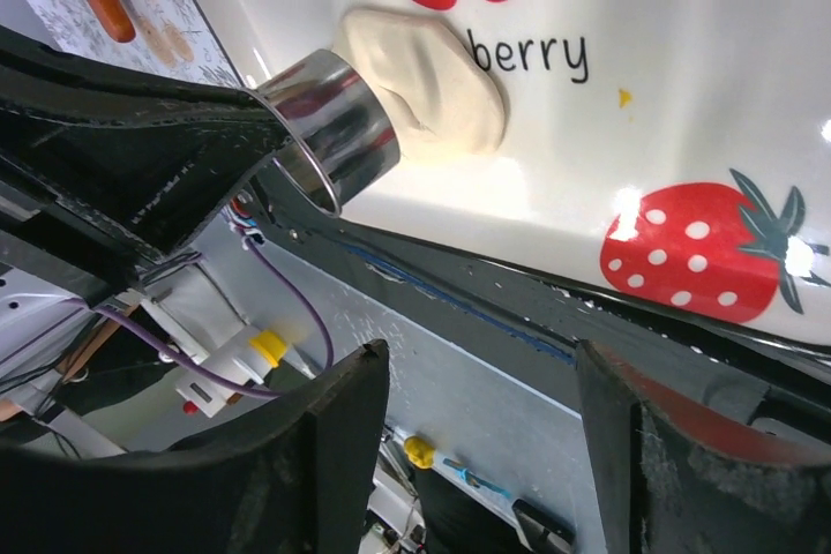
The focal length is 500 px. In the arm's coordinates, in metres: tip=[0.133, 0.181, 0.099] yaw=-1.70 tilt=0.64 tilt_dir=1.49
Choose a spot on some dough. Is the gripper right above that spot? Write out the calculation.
Dough: pixel (438, 95)
Spot straight below the gripper: (624, 178)
Gap right in the image ≈ -0.089 m
Gap up in the image ≈ 0.008 m
Image right, in the arm's axes = (cos(yaw), sin(yaw)) = (cos(-1.70), sin(-1.70)) = (-0.129, -0.992)
Image up, in the arm's axes = (-sin(yaw), cos(yaw)) = (0.992, -0.129)
Move = gap right × image right + gap up × image up = -0.089 × (-0.129, -0.992) + 0.008 × (0.992, -0.129) = (0.019, 0.087) m
Target = tip + move = (0.133, 0.181) + (0.019, 0.087) = (0.152, 0.268) m
Distance to move = √(0.019² + 0.087²) = 0.089 m
Lined up (within 0.02 m)? 0.089 ≥ 0.02, so no
